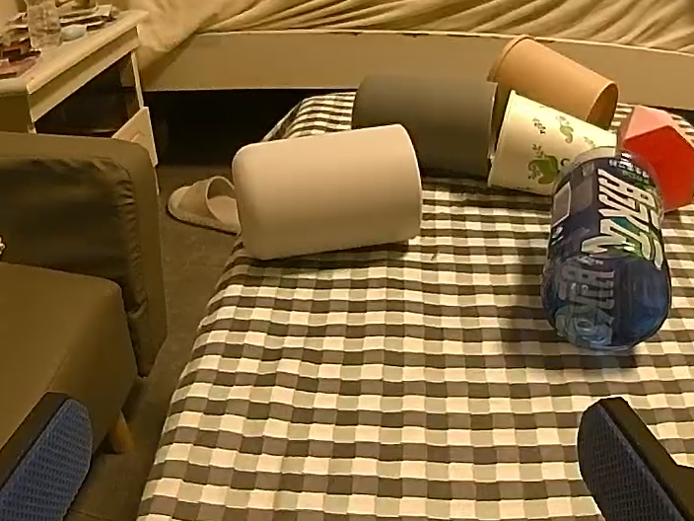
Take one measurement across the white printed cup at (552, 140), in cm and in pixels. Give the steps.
True size ~ 5.9 cm
Edge pixels: (542, 195), (558, 110)
Size in the image = sqrt((558 - 542)**2 + (195 - 110)**2) = 86 px
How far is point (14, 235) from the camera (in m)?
0.721
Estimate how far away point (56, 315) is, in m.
0.631
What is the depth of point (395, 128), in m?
0.348
